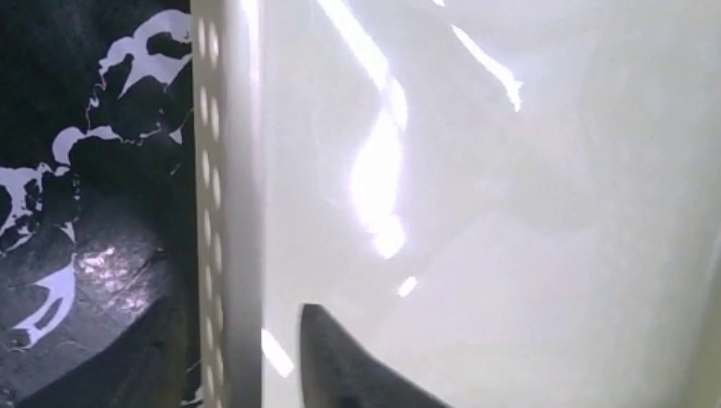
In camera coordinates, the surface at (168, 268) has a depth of 18.1 centimetres.
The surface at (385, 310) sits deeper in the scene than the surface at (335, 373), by 11.4 centimetres.
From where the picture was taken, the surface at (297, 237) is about 19.2 centimetres away.
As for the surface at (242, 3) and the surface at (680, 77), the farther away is the surface at (680, 77).
